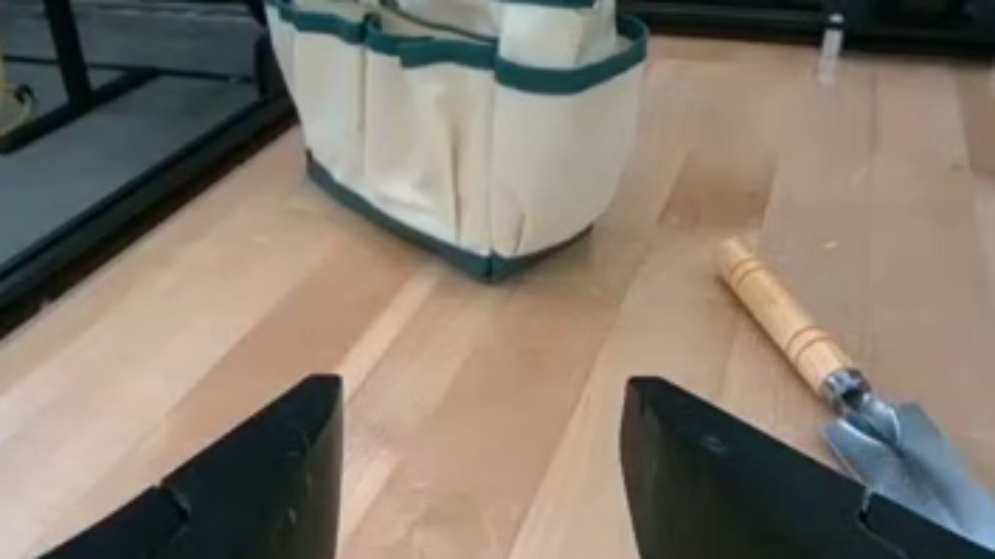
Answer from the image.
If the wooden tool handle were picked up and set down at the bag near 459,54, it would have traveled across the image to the left.
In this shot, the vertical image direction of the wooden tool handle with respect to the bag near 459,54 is down.
